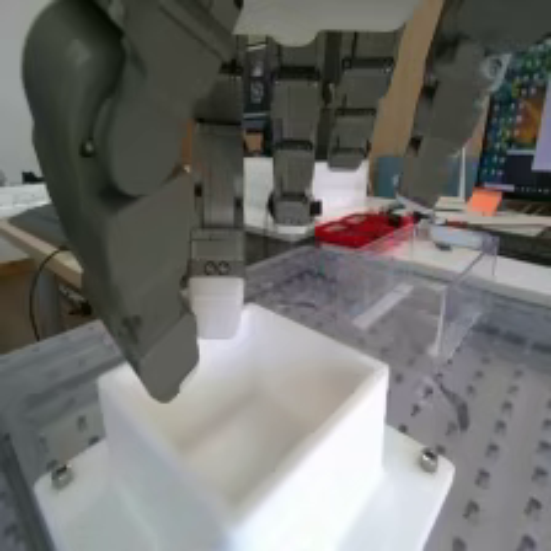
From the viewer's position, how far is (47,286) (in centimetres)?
147.4

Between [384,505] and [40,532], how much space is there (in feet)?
0.580

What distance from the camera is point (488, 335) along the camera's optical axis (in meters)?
0.340

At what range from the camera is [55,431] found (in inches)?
9.03

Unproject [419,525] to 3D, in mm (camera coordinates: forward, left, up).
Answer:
(165, -69, -93)

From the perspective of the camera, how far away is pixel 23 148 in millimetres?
2590

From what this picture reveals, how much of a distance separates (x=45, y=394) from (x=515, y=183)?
3.692 feet

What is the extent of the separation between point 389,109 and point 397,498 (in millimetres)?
3007

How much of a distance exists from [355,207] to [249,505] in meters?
1.370

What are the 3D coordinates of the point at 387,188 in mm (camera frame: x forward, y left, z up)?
(2630, -847, 508)

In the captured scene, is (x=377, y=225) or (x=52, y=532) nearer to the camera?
(x=52, y=532)

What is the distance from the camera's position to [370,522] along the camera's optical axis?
16.5 centimetres

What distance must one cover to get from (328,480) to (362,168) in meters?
1.368

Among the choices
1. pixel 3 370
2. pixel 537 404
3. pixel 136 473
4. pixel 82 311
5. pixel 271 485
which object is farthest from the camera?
pixel 82 311

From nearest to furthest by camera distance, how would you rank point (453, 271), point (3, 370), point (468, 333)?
point (3, 370) < point (468, 333) < point (453, 271)

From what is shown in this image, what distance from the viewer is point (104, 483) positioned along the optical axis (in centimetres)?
17.7

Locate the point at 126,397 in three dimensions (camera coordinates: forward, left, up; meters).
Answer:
(0.159, 0.072, -0.044)

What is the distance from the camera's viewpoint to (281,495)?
118 millimetres

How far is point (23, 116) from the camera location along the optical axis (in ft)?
8.413

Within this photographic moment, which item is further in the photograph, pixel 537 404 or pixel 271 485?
pixel 537 404

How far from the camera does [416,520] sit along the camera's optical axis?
16.7cm

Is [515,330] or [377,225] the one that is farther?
[377,225]
